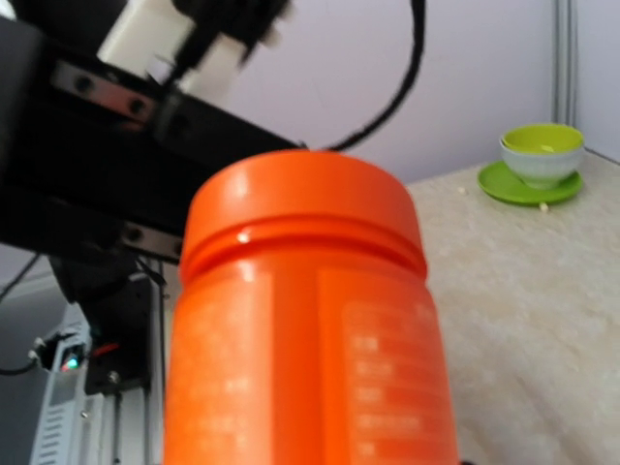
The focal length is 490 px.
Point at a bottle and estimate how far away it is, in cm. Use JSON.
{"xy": [308, 362], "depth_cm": 6.8}
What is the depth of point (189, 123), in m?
0.157
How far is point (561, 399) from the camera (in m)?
0.361
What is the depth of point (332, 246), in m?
0.078
